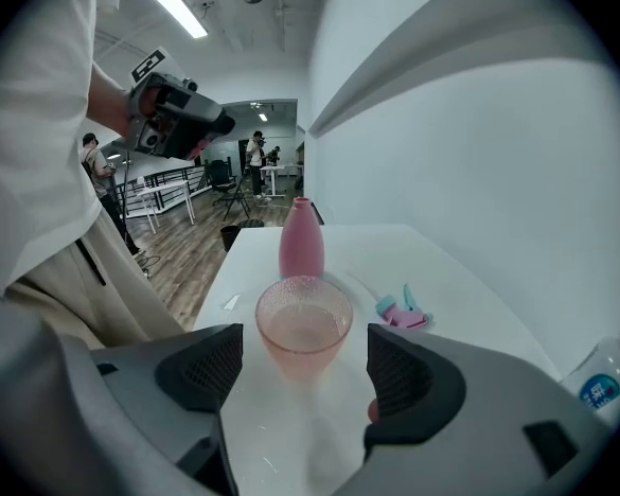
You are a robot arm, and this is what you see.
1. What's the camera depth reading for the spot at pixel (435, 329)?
202 millimetres
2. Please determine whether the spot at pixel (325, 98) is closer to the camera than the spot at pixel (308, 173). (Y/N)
Y
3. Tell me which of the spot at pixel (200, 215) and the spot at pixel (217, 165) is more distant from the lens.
the spot at pixel (217, 165)
